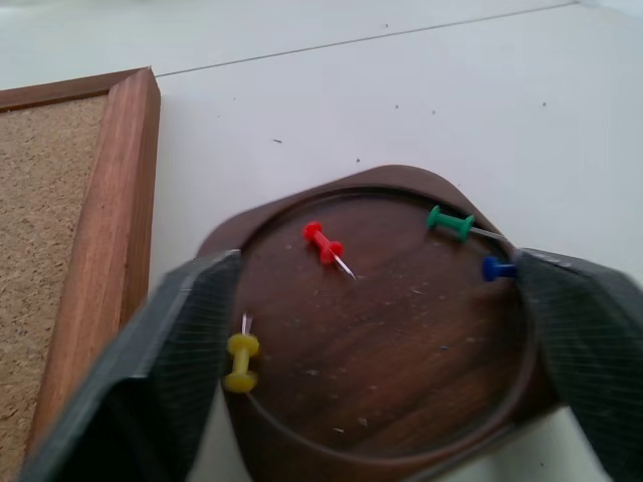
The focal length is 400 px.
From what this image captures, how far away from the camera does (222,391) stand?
9.9cm

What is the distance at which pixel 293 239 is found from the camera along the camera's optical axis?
13.1 centimetres

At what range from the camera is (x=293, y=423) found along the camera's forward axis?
0.093 meters

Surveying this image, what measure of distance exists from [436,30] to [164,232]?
208mm

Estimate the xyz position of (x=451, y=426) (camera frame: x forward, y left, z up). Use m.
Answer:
(0.091, -0.031, -0.043)

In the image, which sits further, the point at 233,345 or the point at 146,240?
the point at 146,240

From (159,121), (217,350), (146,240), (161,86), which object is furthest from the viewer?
(161,86)

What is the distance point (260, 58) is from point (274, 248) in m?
0.146

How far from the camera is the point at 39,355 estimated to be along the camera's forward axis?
0.341 feet

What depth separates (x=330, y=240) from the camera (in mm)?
130

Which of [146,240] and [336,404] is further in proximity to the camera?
[146,240]

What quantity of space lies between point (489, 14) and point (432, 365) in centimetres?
25.2

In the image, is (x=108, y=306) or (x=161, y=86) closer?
(x=108, y=306)

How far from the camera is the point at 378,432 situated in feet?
0.295

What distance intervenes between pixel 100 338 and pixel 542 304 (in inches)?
4.27

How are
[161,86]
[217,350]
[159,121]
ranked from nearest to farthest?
[217,350], [159,121], [161,86]

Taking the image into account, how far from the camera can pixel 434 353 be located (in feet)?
0.339

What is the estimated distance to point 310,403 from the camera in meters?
0.095

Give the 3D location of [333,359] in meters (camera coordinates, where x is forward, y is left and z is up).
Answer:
(0.103, -0.004, -0.031)

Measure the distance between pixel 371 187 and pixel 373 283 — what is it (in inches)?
1.57

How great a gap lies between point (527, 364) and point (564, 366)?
18 millimetres

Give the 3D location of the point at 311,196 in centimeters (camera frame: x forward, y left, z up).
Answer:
(14.0, 0.1, 1.6)

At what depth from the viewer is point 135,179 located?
0.478ft
